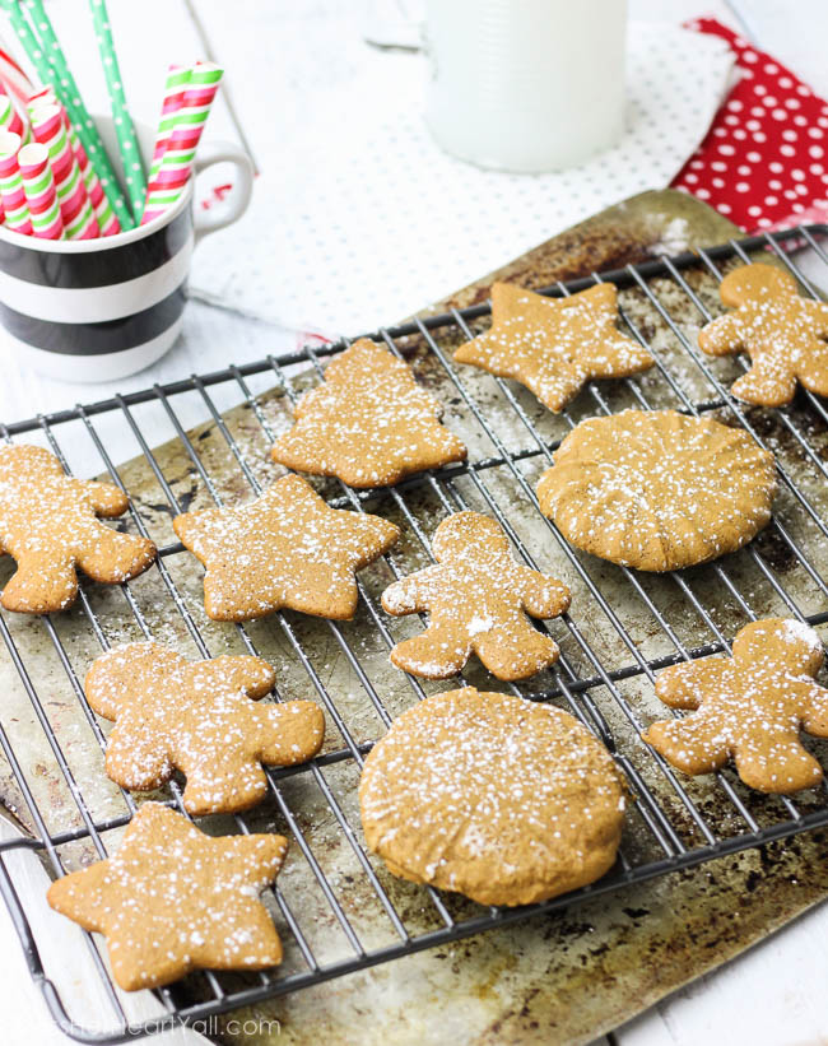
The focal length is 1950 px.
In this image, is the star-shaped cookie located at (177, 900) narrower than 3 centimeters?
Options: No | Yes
No
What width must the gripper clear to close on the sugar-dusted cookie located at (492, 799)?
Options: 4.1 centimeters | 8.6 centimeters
8.6 centimeters
